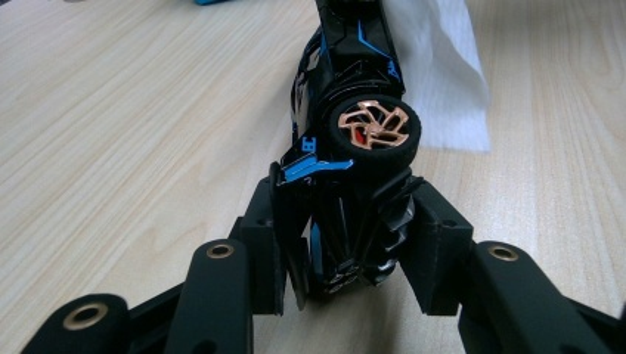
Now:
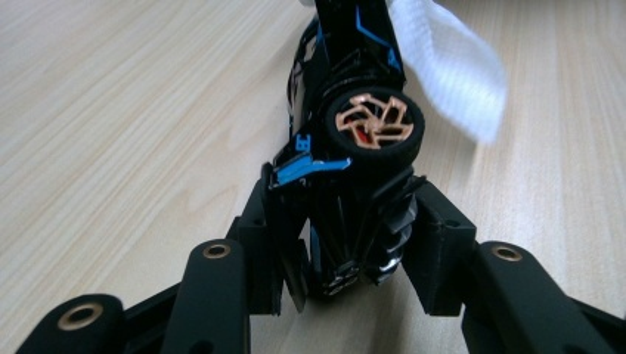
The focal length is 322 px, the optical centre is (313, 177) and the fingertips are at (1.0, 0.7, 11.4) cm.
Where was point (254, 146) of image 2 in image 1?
[227, 180]
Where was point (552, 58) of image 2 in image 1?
[527, 89]
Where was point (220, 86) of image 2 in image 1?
[195, 115]
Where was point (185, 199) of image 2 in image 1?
[152, 238]
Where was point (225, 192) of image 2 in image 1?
[193, 231]
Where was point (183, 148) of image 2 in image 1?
[154, 181]
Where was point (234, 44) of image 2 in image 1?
[211, 72]
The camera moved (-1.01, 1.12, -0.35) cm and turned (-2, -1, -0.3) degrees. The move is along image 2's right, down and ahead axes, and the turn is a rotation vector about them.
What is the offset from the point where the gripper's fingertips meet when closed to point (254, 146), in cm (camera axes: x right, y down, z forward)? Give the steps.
Match in image 1: (227, 180)
Lens distortion: small
Corrected for the turn = (227, 180) rotated by (2, 1, 0.3) degrees = (233, 168)
Disparity in y = 168 − 146 = 22 px
Pixels from centre = 168 − 177 = -9 px
Depth = (focal length × move down − pixels from centre × move ahead) / disparity = (322 × 1.12 − (-9) × (-0.35)) / 22 = (360.64 − 3.15) / 22 = 357.49 / 22 = 16.2 cm
Right of the camera = (x − centre x) × depth / focal length = (254 − 313) × 16.2 / 322 = -3.0 cm
Down from the camera = (y − centre y) × depth / focal length = (146 − 177) × 16.2 / 322 = -1.6 cm
Offset = (right, down, depth) − fingertips = (-3.0, -1.6, 16.2) − (1.0, 0.7, 11.4) = (-4.0, -2.3, 4.8) cm
If I closed now, would that point be between the fingertips? no
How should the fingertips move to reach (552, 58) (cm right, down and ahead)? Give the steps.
Match in image 1: (527, 89)
Lens distortion: small
Corrected for the turn = (527, 89) rotated by (2, 1, 0.3) degrees = (538, 77)
Disparity in y = 77 − 58 = 19 px
Pixels from centre = 77 − 177 = -100 px
Depth = (focal length × move down − pixels from centre × move ahead) / disparity = (322 × 1.12 − (-100) × (-0.35)) / 19 = (360.64 − 35) / 19 = 325.64 / 19 = 17.1 cm
Right of the camera ≈ 12.9 cm
Down from the camera ≈ -6.5 cm
Offset = (right, down, depth) − fingertips = (12.9, -6.5, 17.1) − (1.0, 0.7, 11.4) = (11.9, -7.2, 5.7) cm
If I closed now, would that point be between the fingertips? no
